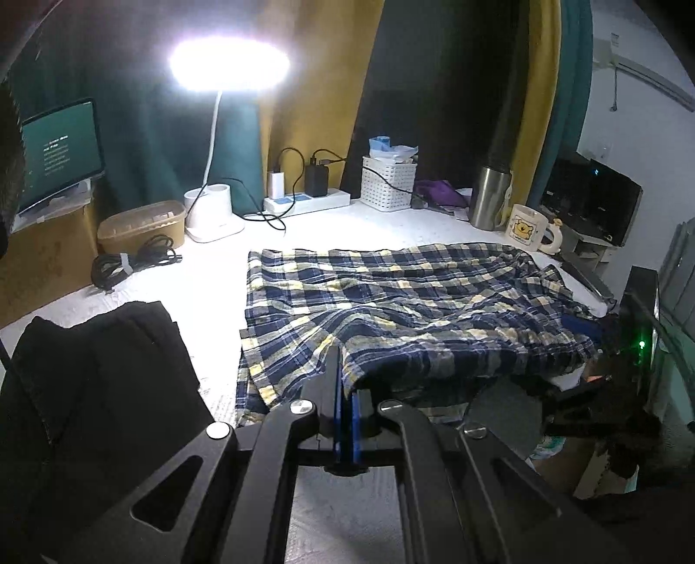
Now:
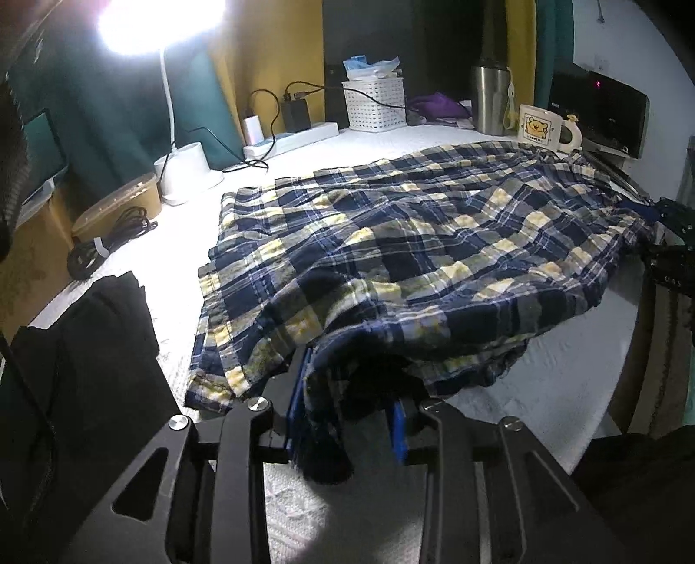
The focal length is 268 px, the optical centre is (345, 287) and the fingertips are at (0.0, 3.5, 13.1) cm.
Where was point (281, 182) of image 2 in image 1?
[300, 254]
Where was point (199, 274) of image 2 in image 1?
[241, 335]
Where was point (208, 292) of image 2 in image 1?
[248, 350]
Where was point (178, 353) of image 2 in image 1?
[218, 391]
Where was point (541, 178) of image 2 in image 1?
[511, 289]
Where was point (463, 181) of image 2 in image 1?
[446, 284]
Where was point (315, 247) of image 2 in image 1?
[329, 327]
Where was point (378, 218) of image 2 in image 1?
[377, 310]
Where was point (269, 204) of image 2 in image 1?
[290, 275]
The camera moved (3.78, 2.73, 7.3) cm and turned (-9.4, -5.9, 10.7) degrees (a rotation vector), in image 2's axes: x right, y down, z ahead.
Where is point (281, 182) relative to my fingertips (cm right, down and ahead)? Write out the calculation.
Same point in image 1: (300, 254)
Lens distortion: too large to triangulate
Estimated depth: about 30.2 cm
Right of the camera: about -7.8 cm
Down from the camera: about -12.8 cm
Offset = (right, down, depth) - fingertips = (-7.8, -12.8, 30.2) - (0.0, 3.5, 13.1) = (-7.8, -16.3, 17.1) cm
Between the fingers? no
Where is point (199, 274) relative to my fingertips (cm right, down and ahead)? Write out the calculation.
Same point in image 1: (241, 335)
Lens distortion: too large to triangulate
Estimated depth: about 16.8 cm
Right of the camera: about -10.3 cm
Down from the camera: about -0.9 cm
Offset = (right, down, depth) - fingertips = (-10.3, -0.9, 16.8) - (0.0, 3.5, 13.1) = (-10.3, -4.4, 3.7) cm
Between the fingers? no
